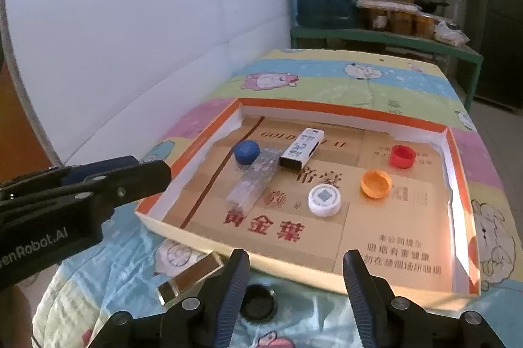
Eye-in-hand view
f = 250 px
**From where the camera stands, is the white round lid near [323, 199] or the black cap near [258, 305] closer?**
the black cap

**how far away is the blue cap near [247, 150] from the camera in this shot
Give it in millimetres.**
270mm

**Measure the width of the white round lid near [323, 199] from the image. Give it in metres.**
0.029m

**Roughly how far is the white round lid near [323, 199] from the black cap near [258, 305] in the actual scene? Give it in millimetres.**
106mm

